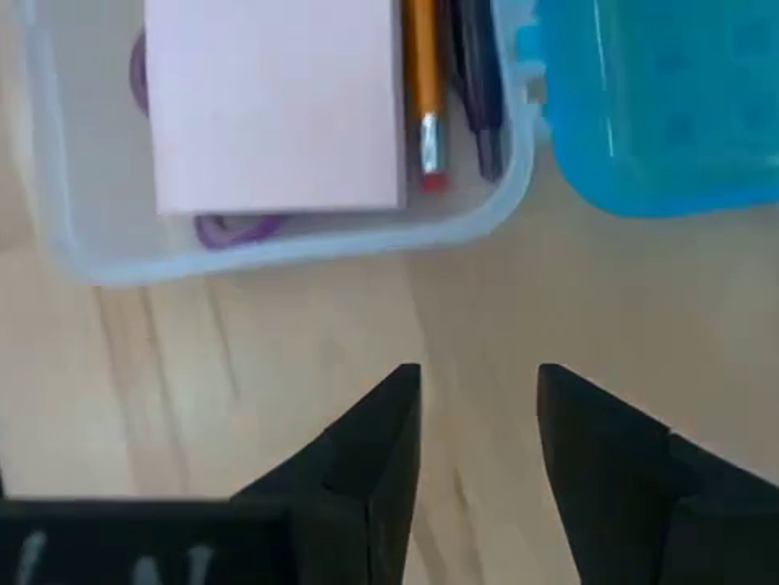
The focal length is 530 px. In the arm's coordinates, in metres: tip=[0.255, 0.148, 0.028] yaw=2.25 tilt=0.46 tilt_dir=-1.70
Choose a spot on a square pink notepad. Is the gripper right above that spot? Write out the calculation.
Square pink notepad: at (276, 104)
Going straight down, the gripper lands at: (516, 355)
Offset right in the image ~ -0.059 m
Offset up in the image ~ 0.067 m
Image right, in the arm's axes = (cos(yaw), sin(yaw)) = (cos(2.25), sin(2.25)) = (-0.628, 0.778)
Image up, in the arm's axes = (-sin(yaw), cos(yaw)) = (-0.778, -0.628)
Move = offset right * image right + offset up * image up = -0.059 * (-0.628, 0.778) + 0.067 * (-0.778, -0.628) = (-0.015, -0.088) m
Goal = tip + move = (0.255, 0.148) + (-0.015, -0.088) = (0.240, 0.060) m
Distance to move = sqrt((-0.015)**2 + (-0.088)**2) = 0.089 m
Lined up (within 0.02 m)? 0.089 >= 0.02, so no
